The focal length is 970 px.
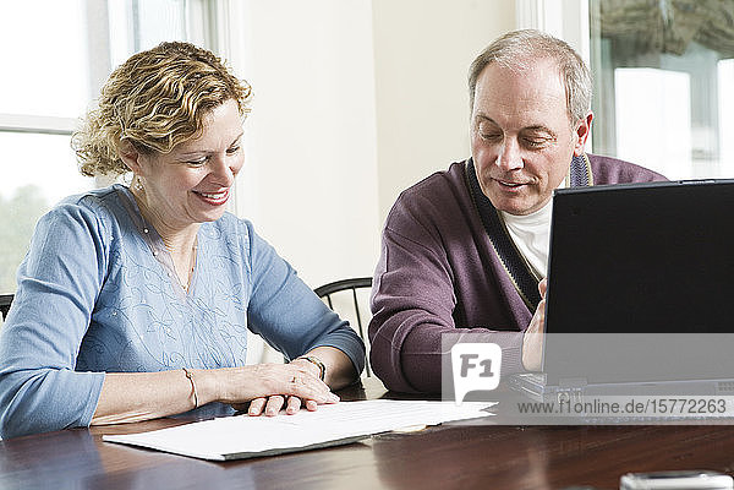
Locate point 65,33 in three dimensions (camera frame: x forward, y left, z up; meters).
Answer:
(2.53, 0.79, 0.55)

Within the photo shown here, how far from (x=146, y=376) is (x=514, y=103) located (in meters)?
0.75

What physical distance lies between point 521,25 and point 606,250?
1971 millimetres

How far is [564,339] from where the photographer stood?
118cm

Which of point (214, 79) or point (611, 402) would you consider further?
point (214, 79)

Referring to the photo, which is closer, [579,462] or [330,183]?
[579,462]

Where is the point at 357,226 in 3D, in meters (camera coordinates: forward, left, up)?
(3.35, 0.03, 0.07)

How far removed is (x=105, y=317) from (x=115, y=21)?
130cm

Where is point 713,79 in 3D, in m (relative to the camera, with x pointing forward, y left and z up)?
(2.77, -0.99, 0.47)

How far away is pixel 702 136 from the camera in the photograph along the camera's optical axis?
280cm

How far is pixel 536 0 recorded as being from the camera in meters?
2.96

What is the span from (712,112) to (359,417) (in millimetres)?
1882

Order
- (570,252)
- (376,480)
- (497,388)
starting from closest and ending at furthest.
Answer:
(376,480)
(570,252)
(497,388)

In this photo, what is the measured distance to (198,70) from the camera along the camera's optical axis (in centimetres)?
167

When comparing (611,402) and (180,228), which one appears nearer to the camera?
(611,402)

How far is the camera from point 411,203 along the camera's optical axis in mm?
1822

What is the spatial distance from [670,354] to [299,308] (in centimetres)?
85

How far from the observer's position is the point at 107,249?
162cm

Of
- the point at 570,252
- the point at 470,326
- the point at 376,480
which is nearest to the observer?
the point at 376,480

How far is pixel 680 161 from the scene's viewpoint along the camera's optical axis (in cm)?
284

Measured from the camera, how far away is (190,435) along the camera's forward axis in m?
1.24

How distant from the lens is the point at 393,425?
124 cm

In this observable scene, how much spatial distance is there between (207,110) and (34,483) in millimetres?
767
